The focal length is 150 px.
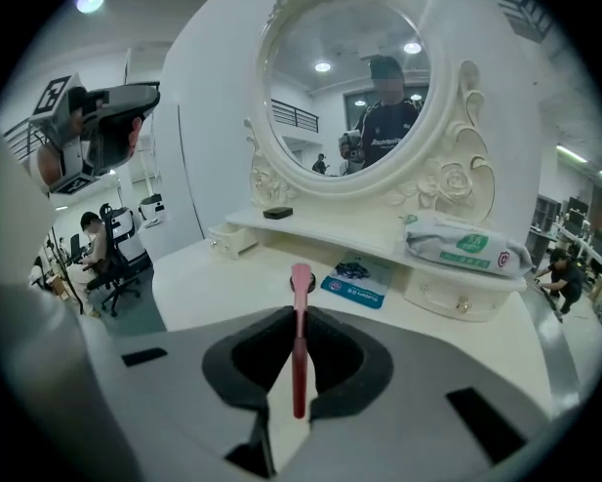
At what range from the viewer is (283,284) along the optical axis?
29.4cm

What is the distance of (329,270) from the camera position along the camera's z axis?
32.1 cm

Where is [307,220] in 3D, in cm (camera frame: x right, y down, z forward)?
(1.7, -5.3, 36.5)

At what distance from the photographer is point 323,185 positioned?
33.7 centimetres

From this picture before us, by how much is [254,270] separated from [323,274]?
0.540ft

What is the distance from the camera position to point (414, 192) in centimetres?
22.9

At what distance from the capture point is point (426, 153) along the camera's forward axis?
0.182 m

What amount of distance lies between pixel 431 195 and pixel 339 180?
191 mm

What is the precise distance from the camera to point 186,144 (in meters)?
0.969

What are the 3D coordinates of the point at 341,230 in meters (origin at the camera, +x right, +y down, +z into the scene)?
(0.079, -0.020, 0.285)

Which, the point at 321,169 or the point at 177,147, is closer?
the point at 321,169

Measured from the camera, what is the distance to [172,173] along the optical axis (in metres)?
1.034

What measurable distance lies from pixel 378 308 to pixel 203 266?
43.3 cm

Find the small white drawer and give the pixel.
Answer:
[460,299]

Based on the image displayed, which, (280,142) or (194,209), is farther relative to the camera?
(194,209)

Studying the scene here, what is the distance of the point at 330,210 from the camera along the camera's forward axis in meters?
0.359

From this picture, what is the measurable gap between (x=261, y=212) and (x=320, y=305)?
1.168 feet

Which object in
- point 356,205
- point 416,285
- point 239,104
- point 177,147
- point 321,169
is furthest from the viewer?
point 177,147
